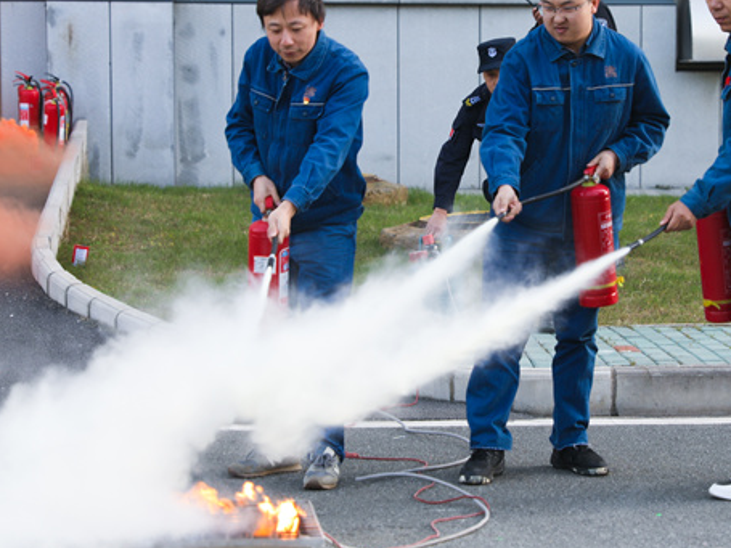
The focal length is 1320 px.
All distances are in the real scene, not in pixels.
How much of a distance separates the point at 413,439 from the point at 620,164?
5.64 ft

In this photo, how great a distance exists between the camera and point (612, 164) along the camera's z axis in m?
5.23

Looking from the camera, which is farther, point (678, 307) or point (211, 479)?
point (678, 307)

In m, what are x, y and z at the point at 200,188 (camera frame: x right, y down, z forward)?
(-1.69, -0.87, 13.59)

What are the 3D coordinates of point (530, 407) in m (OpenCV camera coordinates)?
(0.85, 0.69, 6.78)

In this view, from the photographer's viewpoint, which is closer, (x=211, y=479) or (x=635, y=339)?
(x=211, y=479)

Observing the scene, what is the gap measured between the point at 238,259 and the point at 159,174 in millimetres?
4492

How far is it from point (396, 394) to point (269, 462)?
61 cm

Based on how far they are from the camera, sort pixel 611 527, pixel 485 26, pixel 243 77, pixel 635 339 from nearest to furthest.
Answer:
pixel 611 527
pixel 243 77
pixel 635 339
pixel 485 26

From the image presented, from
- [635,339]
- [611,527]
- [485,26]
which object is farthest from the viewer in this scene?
[485,26]

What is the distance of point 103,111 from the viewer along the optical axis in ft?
45.2

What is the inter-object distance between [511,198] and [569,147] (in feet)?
1.50

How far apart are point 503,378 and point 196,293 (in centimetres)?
375

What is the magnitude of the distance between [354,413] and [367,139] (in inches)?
352

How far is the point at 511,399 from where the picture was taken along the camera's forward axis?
5.46 metres

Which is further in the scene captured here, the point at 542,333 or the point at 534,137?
the point at 542,333

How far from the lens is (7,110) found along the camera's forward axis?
1416 cm

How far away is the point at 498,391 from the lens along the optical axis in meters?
5.43

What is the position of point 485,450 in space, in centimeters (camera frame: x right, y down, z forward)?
(49, 72, 541)

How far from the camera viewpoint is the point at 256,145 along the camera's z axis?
18.6 ft

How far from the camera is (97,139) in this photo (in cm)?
1376

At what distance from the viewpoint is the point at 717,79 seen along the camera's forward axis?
14.0m

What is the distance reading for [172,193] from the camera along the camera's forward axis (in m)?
13.0
